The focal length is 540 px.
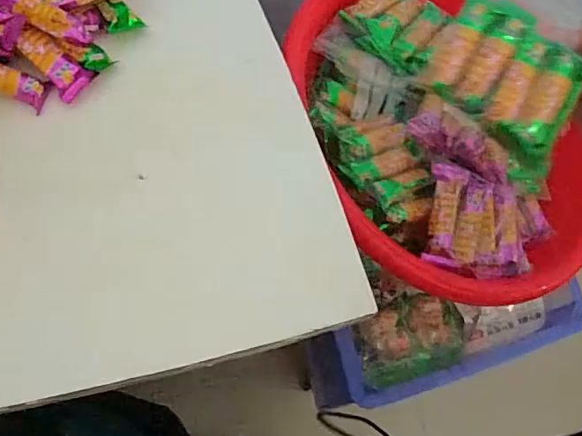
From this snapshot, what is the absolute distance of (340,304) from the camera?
1.197 feet

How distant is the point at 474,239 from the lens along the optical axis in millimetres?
473

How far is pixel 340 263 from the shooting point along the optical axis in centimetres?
37.5

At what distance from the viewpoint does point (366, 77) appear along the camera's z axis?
52.6 centimetres

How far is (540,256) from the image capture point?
49.9 cm
